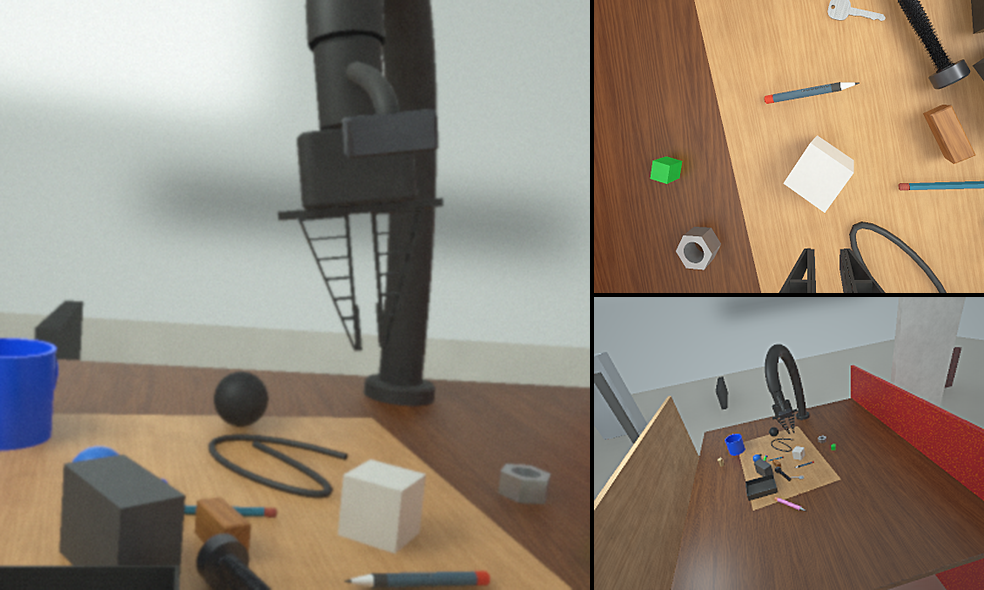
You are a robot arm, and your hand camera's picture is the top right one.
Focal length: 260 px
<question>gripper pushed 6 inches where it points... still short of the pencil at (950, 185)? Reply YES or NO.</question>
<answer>NO</answer>
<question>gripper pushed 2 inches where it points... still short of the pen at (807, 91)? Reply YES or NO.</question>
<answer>YES</answer>
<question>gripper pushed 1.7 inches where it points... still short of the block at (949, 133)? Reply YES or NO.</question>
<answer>YES</answer>
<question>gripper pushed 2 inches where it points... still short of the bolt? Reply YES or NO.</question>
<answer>YES</answer>
